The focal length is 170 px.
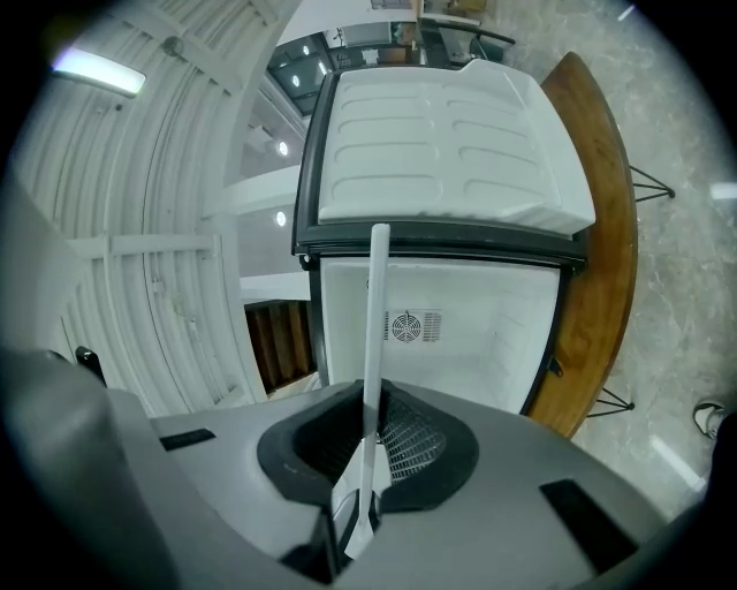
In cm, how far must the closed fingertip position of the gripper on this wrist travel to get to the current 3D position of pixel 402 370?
43.3

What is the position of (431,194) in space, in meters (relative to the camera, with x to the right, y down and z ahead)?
(0.072, -0.126, 0.188)

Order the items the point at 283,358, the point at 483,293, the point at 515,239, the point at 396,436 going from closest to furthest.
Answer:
the point at 396,436 < the point at 515,239 < the point at 483,293 < the point at 283,358

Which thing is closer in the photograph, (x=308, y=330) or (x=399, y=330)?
(x=399, y=330)

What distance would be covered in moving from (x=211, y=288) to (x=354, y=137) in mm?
1852

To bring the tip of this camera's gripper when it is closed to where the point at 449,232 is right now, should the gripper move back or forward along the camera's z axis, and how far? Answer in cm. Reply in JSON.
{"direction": "forward", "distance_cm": 7.3}

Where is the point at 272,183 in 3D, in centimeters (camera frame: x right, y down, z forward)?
(-73.4, -83.4, 103.9)

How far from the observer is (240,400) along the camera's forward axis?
4.688 ft

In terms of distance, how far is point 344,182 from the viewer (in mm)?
202

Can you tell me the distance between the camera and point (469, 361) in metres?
0.461

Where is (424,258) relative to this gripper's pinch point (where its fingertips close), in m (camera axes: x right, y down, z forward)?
(0.080, -0.107, 0.129)

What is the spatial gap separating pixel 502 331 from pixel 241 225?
97.80 inches

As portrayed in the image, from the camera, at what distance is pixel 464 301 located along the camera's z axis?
435mm

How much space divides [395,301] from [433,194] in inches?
12.05

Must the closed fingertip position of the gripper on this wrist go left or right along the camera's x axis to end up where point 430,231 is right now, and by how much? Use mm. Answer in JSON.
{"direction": "right", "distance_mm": 72}

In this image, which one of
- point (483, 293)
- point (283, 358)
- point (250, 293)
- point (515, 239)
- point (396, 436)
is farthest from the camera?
point (283, 358)

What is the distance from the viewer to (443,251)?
196 millimetres

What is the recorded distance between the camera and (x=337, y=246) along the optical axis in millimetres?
202

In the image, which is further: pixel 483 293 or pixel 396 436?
pixel 483 293

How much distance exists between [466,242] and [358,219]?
129 mm

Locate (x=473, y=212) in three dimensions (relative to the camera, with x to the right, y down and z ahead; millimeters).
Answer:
(119, -99, 175)

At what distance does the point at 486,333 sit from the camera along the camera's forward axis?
0.439 meters

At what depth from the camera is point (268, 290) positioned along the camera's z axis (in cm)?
153.2

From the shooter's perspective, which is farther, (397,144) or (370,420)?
(397,144)

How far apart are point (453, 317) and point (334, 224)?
39.4 cm

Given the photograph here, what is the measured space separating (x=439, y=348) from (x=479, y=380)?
0.537ft

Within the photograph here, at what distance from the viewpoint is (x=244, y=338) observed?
5.084 ft
